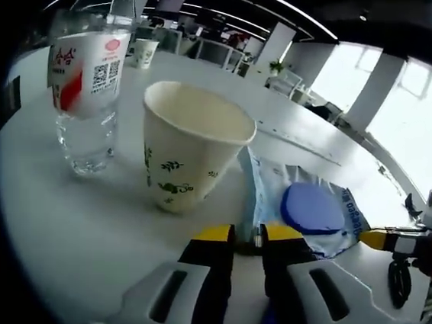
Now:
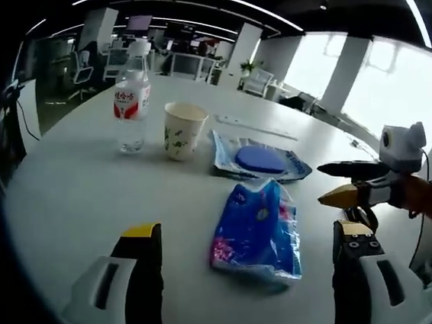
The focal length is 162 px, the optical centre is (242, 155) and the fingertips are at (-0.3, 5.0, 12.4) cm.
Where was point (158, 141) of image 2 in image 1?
[139, 159]
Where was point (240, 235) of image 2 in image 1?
out of view
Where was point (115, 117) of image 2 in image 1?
[54, 106]
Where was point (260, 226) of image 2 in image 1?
out of view
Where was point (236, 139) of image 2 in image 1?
[282, 166]
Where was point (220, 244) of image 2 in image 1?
out of view
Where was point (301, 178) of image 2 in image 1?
[357, 241]
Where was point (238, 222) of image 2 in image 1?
out of view
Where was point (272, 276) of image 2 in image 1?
out of view
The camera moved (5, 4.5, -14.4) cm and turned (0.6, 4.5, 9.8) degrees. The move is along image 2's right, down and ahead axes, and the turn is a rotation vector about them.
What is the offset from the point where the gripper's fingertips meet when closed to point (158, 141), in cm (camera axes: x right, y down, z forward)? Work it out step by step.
Match in image 1: (139, 159)
Lens distortion: too large to triangulate
Depth by eye ≈ 27.8 cm
Right of the camera ≈ -16.1 cm
Down from the camera ≈ -2.7 cm
From the fingertips = (right, down, depth) - fingertips = (-16.1, -2.7, 27.8) - (-0.3, 5.0, 12.4) = (-15.8, -7.7, 15.4) cm
If I closed now, would that point be between the fingertips? no
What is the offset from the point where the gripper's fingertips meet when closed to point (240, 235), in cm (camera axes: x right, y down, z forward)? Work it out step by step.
Match in image 1: out of view, so can't triangulate
Depth by eye ≈ 16.8 cm
Right of the camera ≈ -0.3 cm
Down from the camera ≈ 9.1 cm
From the fingertips = (right, down, depth) - fingertips = (-0.3, 9.1, 16.8) - (-0.3, 5.0, 12.4) = (0.0, 4.1, 4.4) cm
If I closed now, would that point be between the fingertips? no
